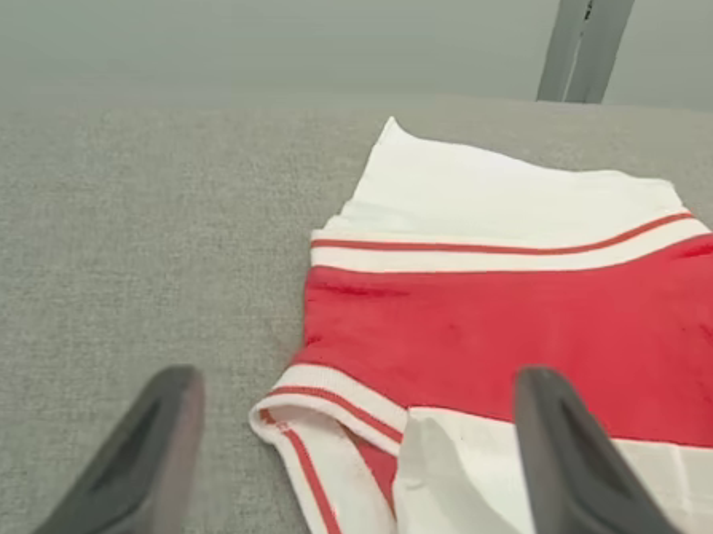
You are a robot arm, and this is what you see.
Input: Depth of point x=11, y=200 from the viewer? [inches]
Output: around 12.5 in
Input: From the viewpoint of this shot, is point x=279, y=491 under 20 in away? Write 1 for yes and 0 for no.
Output: 1
Input: Point x=431, y=23 or point x=115, y=332: which one is nearer the camera?
Output: point x=115, y=332
Input: Let me know the depth of point x=584, y=50. [inches]
Output: around 31.9 in
